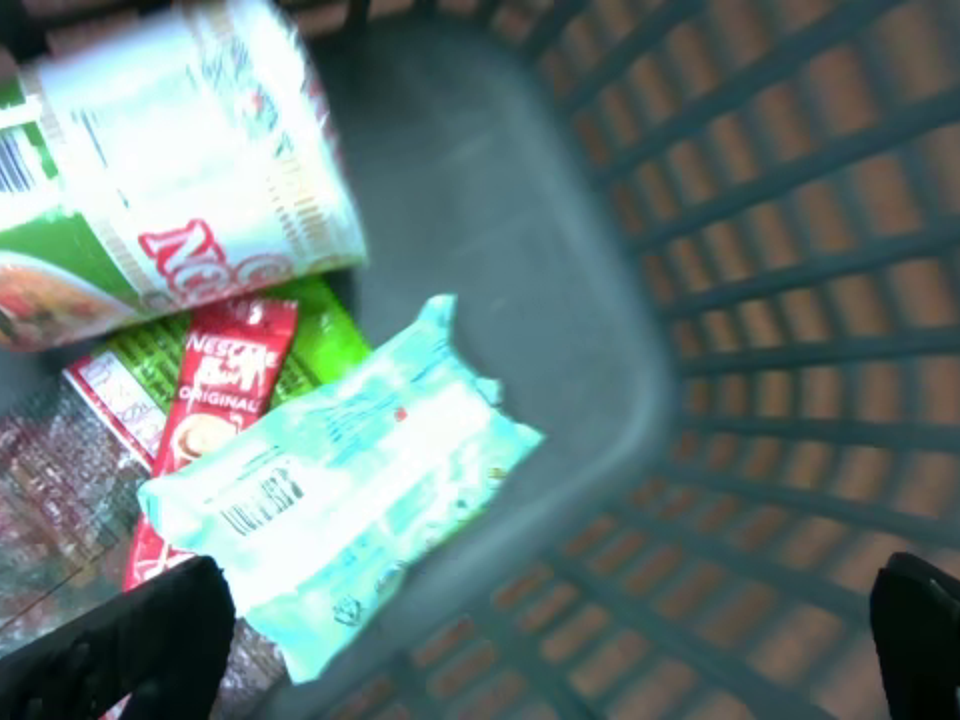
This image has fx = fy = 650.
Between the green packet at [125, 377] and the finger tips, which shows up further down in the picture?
the finger tips
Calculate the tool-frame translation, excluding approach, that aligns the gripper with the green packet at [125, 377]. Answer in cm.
left 14.5 cm, down 2.9 cm
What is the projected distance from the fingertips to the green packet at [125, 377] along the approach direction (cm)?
12.3 cm
